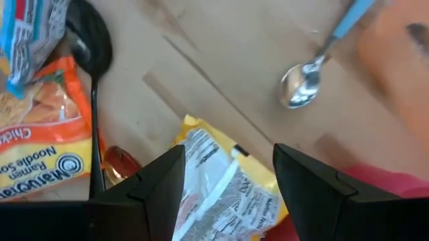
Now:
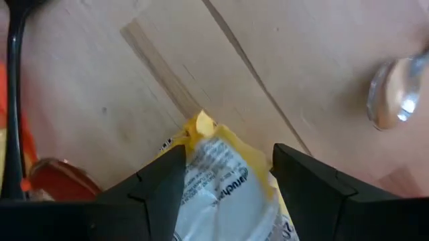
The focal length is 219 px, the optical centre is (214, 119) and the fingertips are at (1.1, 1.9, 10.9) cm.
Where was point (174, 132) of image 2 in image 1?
[176, 130]
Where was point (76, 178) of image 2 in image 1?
[127, 156]
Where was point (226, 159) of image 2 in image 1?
[204, 139]
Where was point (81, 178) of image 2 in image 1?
[129, 156]
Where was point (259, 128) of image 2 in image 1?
[224, 118]
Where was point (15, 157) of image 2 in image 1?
[96, 153]
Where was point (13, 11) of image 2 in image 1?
[93, 78]
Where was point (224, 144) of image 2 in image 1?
[203, 131]
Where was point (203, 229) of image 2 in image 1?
[192, 182]
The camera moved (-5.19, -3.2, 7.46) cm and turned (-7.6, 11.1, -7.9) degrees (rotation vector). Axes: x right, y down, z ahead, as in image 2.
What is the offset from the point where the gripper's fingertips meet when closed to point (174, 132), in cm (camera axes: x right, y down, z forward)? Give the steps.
Same point in image 1: (176, 130)
Lens distortion: small
With the camera's turn undone = (176, 130) rotated by (7.6, -11.1, 7.9) degrees = (131, 92)
Disparity in x = 131 − 174 = -43 px
Pixels from centre = 131 − 214 = -83 px
Depth = (focal length × move right − pixels from centre × move ahead) ÷ disparity = (219 × (-5.19) − (-83) × 7.46) ÷ (-43) = (-1136.61 − (-619.18)) ÷ (-43) = -517.43 ÷ (-43) = 12.0 cm
Right of the camera = (x − centre x) × depth ÷ focal length = (174 − 214) × 12.0 ÷ 219 = -2.2 cm
Down from the camera = (y − centre y) × depth ÷ focal length = (132 − 119) × 12.0 ÷ 219 = 0.7 cm
Offset = (right, down, depth) − fingertips = (-2.2, 0.7, 12.0) − (1.1, 1.9, 10.9) = (-3.3, -1.2, 1.1) cm
Between the fingers? maybe
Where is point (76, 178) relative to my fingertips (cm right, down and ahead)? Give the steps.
Same point in image 1: (127, 156)
Lens distortion: small
With the camera's turn undone = (127, 156) rotated by (7.6, -11.1, 7.9) degrees = (72, 112)
Disparity in y = 112 − 178 = -66 px
Pixels from centre = 112 − 119 = -7 px
Depth = (focal length × move down − pixels from centre × move ahead) ÷ disparity = (219 × (-3.2) − (-7) × 7.46) ÷ (-66) = (-700.8 − (-52.22)) ÷ (-66) = -648.58 ÷ (-66) = 9.8 cm
Right of the camera = (x − centre x) × depth ÷ focal length = (76 − 214) × 9.8 ÷ 219 = -6.2 cm
Down from the camera = (y − centre y) × depth ÷ focal length = (178 − 119) × 9.8 ÷ 219 = 2.6 cm
Offset = (right, down, depth) − fingertips = (-6.2, 2.6, 9.8) − (1.1, 1.9, 10.9) = (-7.3, 0.7, -1.1) cm
Between the fingers? no
